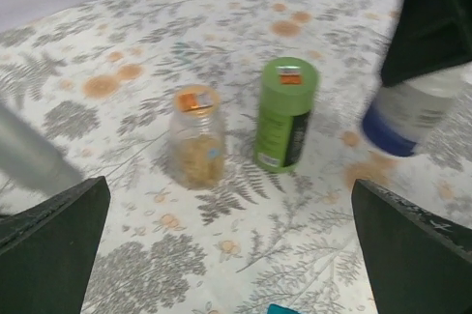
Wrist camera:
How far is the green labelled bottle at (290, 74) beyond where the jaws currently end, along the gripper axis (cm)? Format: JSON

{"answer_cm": 18.3}

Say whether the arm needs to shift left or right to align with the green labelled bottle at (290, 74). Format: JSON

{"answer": "right"}

